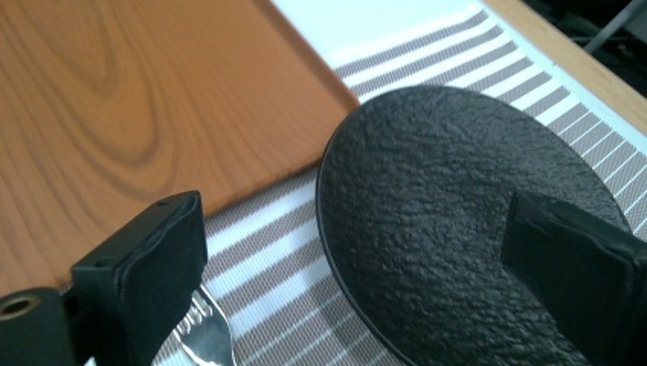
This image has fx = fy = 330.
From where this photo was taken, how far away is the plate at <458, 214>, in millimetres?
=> 218mm
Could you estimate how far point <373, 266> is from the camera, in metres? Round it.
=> 0.18m
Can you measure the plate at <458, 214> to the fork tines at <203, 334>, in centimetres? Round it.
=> 17cm
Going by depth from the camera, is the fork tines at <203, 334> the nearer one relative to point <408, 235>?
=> yes
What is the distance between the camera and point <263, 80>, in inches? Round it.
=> 10in
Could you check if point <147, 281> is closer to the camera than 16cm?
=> yes
